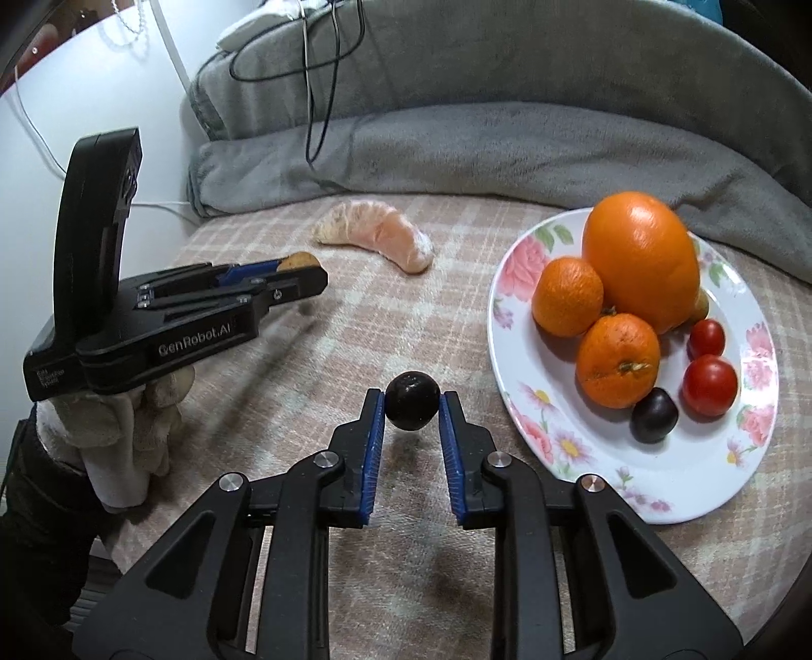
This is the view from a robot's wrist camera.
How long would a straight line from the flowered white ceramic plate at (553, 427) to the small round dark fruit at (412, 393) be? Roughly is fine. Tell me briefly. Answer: I'd say 6 cm.
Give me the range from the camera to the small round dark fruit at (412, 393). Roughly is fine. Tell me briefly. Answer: It's about 12 cm away.
